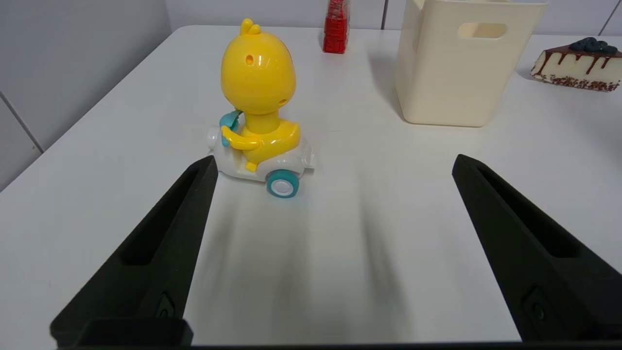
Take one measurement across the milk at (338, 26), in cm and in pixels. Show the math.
Real size ≈ 3.6 cm
Edge pixels: (324, 26), (348, 27)
Size in pixels = √((348 − 324)² + (27 − 26)²) = 24 px
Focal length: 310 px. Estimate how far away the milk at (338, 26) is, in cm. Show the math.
Distance = focal length × real size / size in pixels = 310 × 3.6 / 24 = 46.5 cm
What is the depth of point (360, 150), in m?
0.305
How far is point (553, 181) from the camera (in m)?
0.278
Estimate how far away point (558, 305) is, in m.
0.070
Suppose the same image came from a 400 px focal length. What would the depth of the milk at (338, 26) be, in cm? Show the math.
Distance = focal length × real size / size in pixels = 400 × 3.6 / 24 = 60.0 cm
